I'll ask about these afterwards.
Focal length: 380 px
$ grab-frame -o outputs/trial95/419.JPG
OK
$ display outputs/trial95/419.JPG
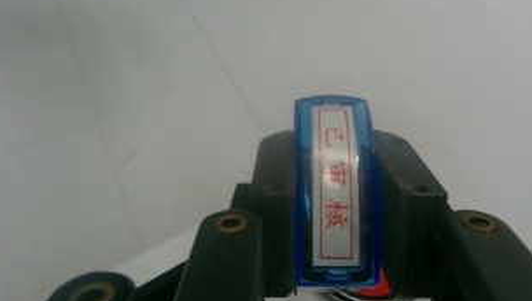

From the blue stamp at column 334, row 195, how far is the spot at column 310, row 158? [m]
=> 0.011
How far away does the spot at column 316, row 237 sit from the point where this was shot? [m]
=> 0.087
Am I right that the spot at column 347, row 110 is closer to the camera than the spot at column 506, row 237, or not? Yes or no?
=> No
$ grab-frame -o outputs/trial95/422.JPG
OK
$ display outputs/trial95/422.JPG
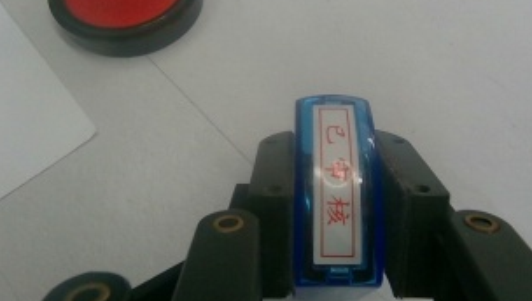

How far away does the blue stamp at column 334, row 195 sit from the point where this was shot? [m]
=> 0.086
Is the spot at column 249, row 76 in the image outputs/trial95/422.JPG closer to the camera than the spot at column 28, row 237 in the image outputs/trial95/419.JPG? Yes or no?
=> Yes
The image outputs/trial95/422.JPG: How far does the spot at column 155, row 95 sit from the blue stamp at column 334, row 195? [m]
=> 0.111
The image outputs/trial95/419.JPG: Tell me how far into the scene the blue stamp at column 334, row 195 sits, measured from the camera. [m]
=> 0.088
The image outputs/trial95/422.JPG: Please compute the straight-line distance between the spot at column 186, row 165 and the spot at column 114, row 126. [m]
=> 0.036
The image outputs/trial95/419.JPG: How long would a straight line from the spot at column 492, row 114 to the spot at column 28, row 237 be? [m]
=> 0.290
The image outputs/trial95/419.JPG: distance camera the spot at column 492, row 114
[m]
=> 0.239
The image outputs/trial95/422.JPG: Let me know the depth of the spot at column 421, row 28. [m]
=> 0.181
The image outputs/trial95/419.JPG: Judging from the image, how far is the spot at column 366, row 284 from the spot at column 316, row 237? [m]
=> 0.016
